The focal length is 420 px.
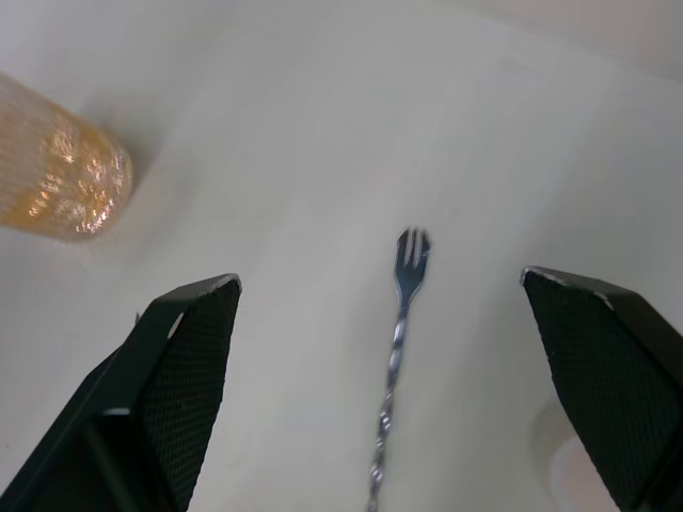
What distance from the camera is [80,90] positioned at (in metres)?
0.250

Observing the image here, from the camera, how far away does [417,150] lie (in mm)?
194

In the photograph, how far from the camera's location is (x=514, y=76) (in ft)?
0.625

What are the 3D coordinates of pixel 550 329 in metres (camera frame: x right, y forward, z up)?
(0.046, 0.090, -0.017)

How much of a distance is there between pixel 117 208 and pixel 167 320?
0.186 m

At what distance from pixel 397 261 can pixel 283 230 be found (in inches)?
2.22

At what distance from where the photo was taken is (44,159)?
18.8cm

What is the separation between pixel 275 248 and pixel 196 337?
0.418 ft

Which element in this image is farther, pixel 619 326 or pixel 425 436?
pixel 425 436

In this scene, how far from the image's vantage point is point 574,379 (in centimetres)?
8.0

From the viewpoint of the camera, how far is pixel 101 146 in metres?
0.218

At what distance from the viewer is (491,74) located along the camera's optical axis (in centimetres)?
19.3

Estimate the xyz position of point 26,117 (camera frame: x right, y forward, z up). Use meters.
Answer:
(-0.136, 0.181, 0.058)

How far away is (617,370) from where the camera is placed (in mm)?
68

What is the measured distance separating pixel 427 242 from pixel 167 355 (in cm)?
13.9

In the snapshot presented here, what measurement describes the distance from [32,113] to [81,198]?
0.143ft

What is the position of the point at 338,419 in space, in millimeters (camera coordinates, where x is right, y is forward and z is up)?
(0, 177, -71)

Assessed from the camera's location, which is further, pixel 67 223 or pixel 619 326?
pixel 67 223

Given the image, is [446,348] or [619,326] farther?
[446,348]

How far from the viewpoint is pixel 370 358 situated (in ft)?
0.591

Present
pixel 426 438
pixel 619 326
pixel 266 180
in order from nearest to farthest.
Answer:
pixel 619 326
pixel 426 438
pixel 266 180

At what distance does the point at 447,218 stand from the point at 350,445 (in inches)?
4.16

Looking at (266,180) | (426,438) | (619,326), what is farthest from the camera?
(266,180)
